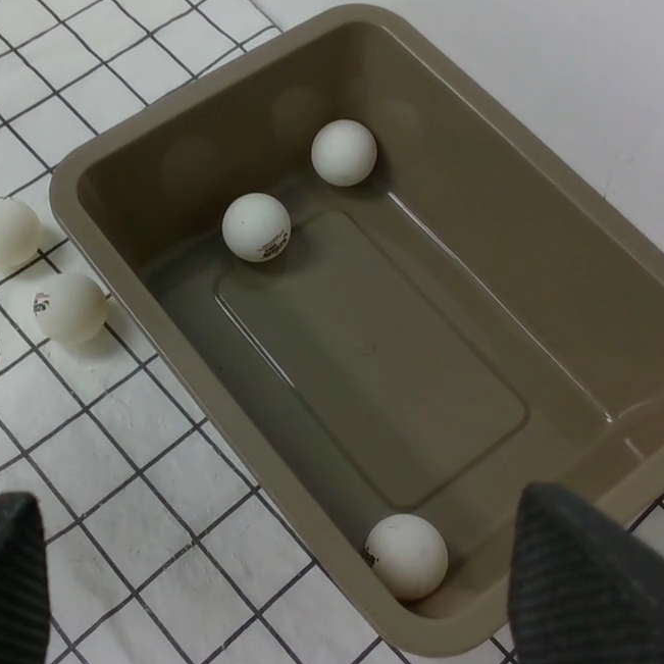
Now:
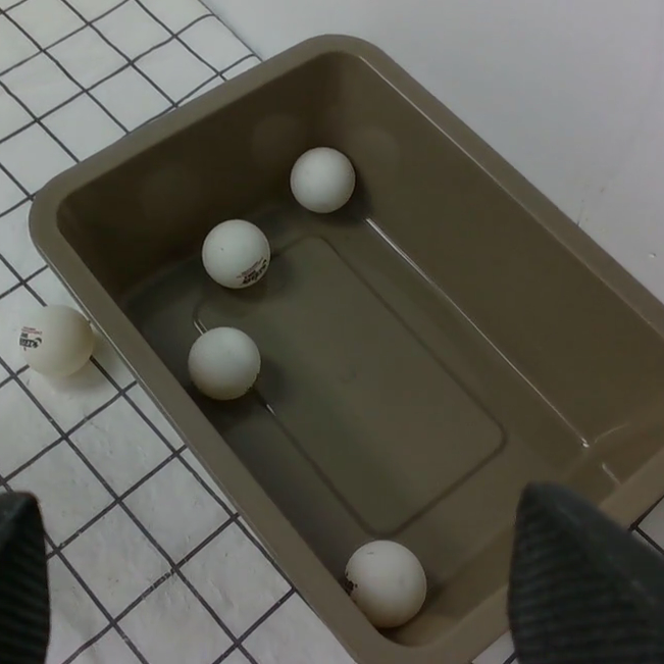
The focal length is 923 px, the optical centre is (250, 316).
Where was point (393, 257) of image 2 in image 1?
[414, 231]
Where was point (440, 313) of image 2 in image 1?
[462, 287]
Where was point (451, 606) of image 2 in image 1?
[473, 579]
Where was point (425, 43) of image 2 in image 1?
[450, 12]
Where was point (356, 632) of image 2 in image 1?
[377, 604]
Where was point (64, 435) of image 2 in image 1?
[85, 407]
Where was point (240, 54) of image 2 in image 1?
[260, 25]
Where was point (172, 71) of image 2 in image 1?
[192, 43]
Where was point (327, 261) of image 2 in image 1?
[348, 235]
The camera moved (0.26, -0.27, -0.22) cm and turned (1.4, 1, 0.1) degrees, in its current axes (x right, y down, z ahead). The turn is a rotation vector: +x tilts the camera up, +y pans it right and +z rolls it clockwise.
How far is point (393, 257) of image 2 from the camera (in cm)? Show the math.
Match in image 1: (414, 231)
Lens distortion: small
Corrected for the turn = (414, 231) rotated by (-1.4, -1, -0.1) degrees = (397, 254)
Shift in x = 397 - 393 = 4 px, too small to triangulate
Estimated depth ~ 58.1 cm
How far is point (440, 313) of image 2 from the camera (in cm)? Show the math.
Match in image 1: (462, 287)
Lens distortion: small
Corrected for the turn = (462, 287) rotated by (-1.4, -1, -0.1) degrees = (445, 309)
Shift in x = 445 - 440 = 5 px, too small to triangulate
Estimated depth ~ 56.2 cm
